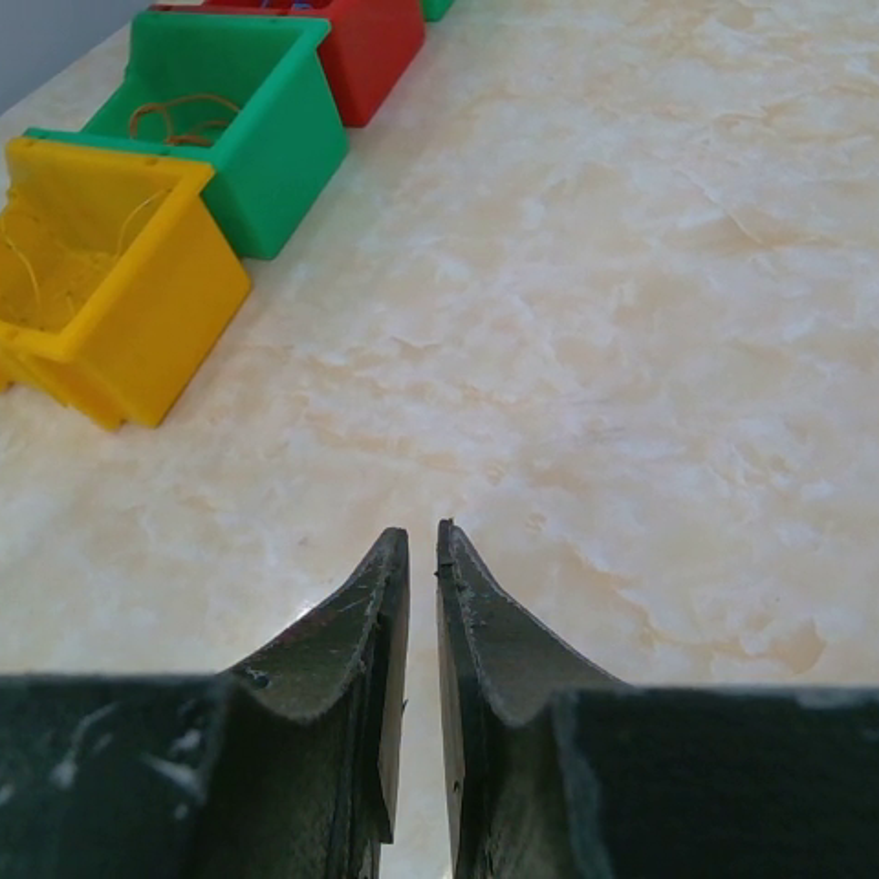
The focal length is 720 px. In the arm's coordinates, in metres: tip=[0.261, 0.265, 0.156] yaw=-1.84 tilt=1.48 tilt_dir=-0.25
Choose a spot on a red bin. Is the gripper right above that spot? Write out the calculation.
Red bin: at (374, 41)
Going straight down, the gripper lands at: (503, 714)
Gap right in the image ≈ -0.052 m
Gap up in the image ≈ 0.392 m
Image right, in the arm's axes = (cos(yaw), sin(yaw)) = (cos(-1.84), sin(-1.84)) = (-0.266, -0.964)
Image up, in the arm's axes = (-sin(yaw), cos(yaw)) = (0.964, -0.266)
Move = gap right × image right + gap up × image up = -0.052 × (-0.266, -0.964) + 0.392 × (0.964, -0.266) = (0.392, -0.054) m
Goal = tip + move = (0.261, 0.265) + (0.392, -0.054) = (0.653, 0.211) m
Distance to move = √(0.392² + (-0.054)²) = 0.396 m
Lined up (within 0.02 m)? 0.396 ≥ 0.02, so no
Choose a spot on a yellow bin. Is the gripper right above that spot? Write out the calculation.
Yellow bin: at (154, 288)
Going straight down, the gripper lands at: (503, 714)
Gap right in the image ≈ -0.147 m
Gap up in the image ≈ 0.184 m
Image right, in the arm's axes = (cos(yaw), sin(yaw)) = (cos(-1.84), sin(-1.84)) = (-0.266, -0.964)
Image up, in the arm's axes = (-sin(yaw), cos(yaw)) = (0.964, -0.266)
Move = gap right × image right + gap up × image up = -0.147 × (-0.266, -0.964) + 0.184 × (0.964, -0.266) = (0.216, 0.093) m
Goal = tip + move = (0.261, 0.265) + (0.216, 0.093) = (0.477, 0.358) m
Distance to move = √(0.216² + 0.093²) = 0.235 m
Lined up (within 0.02 m)? 0.235 ≥ 0.02, so no
